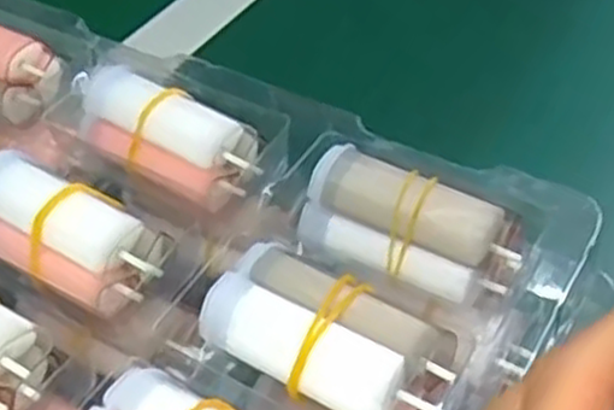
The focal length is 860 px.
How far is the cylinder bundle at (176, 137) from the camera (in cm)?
30.8
